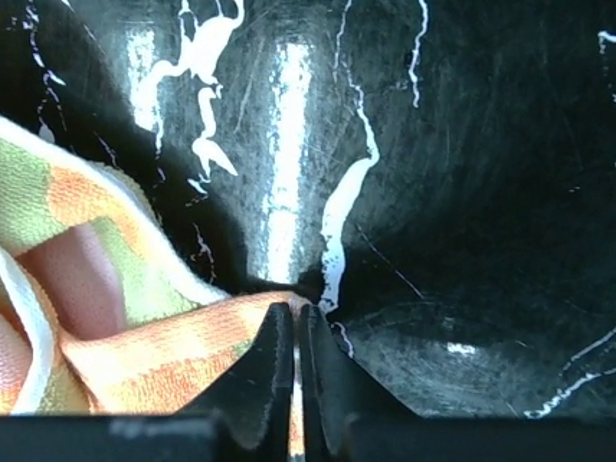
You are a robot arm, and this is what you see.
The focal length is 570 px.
pixel (157, 313) depth estimate:
6.1 inches
distance from pixel (157, 313) to pixel (396, 25):
3.8 inches
distance from camera to pixel (550, 33):
4.1 inches
depth at pixel (0, 75):
6.5 inches
